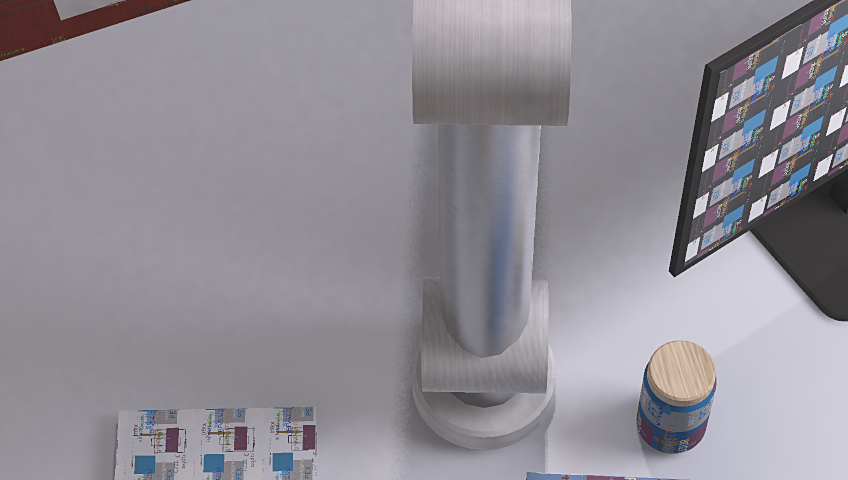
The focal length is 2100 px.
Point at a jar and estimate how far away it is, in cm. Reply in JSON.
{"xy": [676, 397], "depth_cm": 178.9}
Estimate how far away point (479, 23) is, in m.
1.425
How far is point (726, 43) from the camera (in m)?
2.108
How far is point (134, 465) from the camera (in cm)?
186.9
